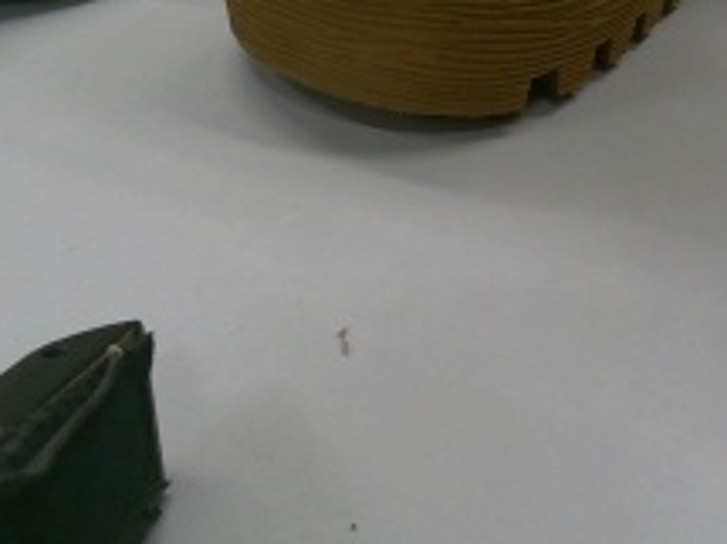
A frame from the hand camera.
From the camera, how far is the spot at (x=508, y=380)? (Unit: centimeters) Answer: 10.7 centimeters
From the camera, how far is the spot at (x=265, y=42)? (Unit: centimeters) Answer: 15.2 centimeters
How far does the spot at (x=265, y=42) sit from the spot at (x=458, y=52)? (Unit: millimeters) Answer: 41 millimeters
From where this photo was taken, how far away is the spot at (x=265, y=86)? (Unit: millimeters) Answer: 168 millimeters
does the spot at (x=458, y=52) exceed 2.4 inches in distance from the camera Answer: yes
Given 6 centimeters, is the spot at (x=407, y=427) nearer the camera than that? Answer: no
